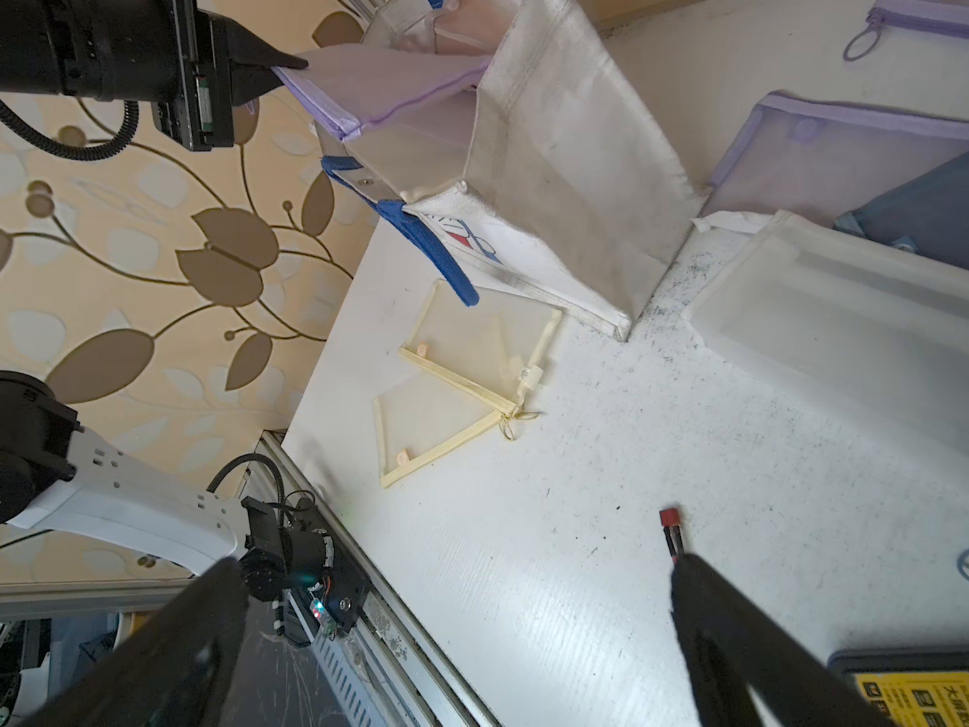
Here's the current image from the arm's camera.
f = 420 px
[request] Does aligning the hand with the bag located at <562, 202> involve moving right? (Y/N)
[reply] Y
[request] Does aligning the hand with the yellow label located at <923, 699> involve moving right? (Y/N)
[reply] Y
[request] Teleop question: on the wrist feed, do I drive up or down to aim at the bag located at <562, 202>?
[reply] Up
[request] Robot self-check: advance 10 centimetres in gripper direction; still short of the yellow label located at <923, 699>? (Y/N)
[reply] N
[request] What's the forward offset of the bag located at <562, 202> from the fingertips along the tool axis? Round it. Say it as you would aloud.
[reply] Twenty-six centimetres
